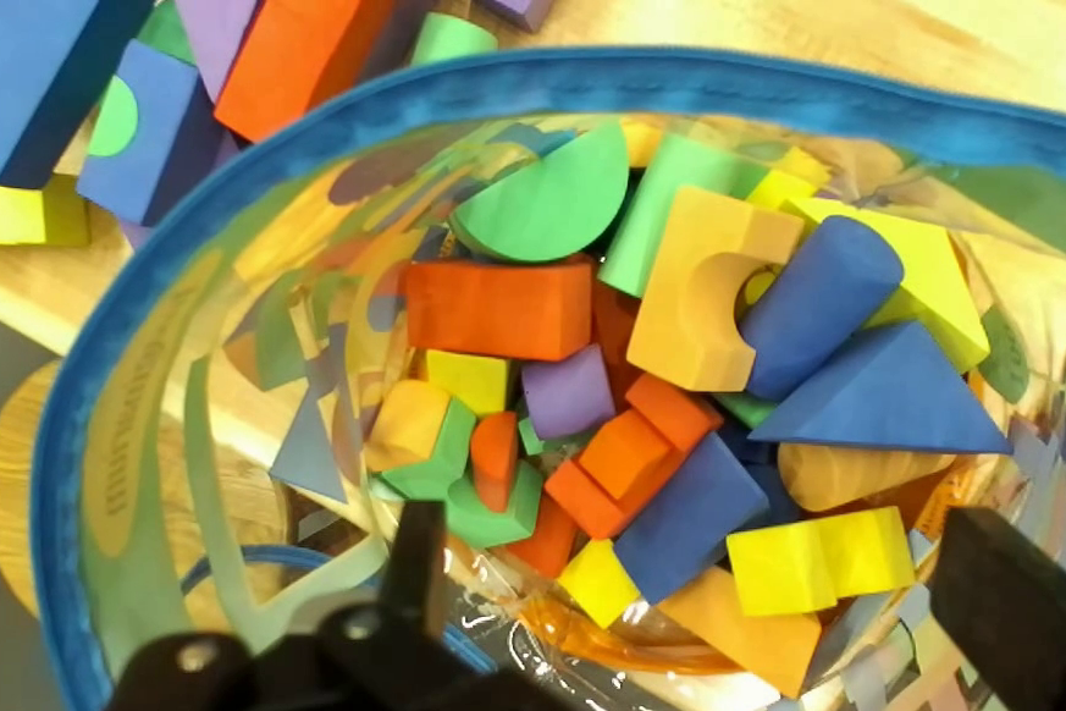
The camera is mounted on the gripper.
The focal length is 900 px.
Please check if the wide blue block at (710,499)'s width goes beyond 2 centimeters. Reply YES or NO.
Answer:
YES
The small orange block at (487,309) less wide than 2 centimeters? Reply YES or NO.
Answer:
NO
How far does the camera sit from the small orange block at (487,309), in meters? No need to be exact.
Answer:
0.38 meters
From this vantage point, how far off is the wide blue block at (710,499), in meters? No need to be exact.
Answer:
0.40 meters
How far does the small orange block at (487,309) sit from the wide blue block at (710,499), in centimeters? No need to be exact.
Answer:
13 centimeters
